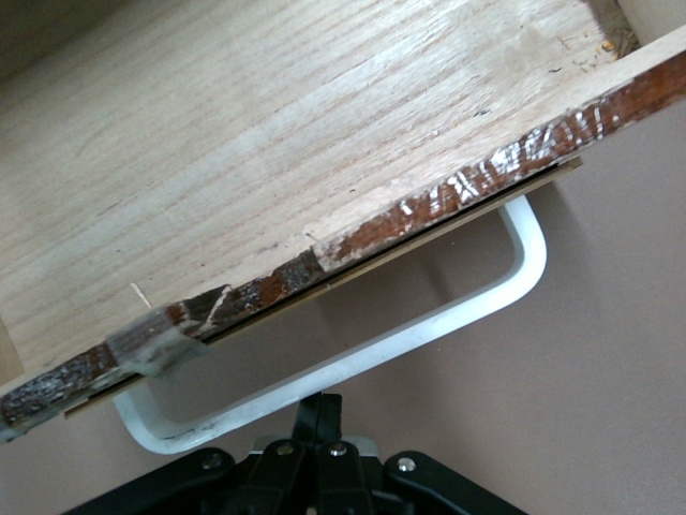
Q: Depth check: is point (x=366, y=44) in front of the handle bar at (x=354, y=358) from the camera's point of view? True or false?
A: False.
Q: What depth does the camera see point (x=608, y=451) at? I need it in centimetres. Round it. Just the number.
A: 26
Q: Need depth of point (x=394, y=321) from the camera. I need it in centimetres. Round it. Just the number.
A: 29
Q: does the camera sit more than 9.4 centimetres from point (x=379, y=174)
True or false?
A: True.
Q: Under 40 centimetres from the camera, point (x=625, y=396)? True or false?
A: True.
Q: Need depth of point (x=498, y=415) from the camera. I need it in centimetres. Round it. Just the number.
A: 27
